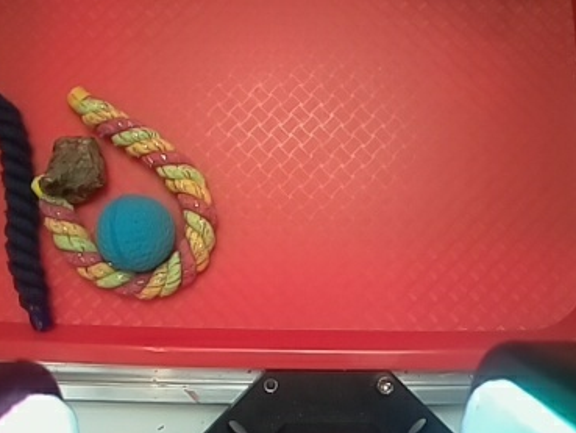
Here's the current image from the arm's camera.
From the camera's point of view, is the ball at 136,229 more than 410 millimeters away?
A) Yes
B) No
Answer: B
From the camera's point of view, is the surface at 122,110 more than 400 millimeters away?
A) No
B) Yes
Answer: A
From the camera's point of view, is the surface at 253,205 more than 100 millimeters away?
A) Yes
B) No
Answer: A
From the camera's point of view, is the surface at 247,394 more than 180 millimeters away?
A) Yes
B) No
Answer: A
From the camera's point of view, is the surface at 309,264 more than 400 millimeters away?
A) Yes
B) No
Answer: B
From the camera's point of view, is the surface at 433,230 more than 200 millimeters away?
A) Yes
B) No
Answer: A
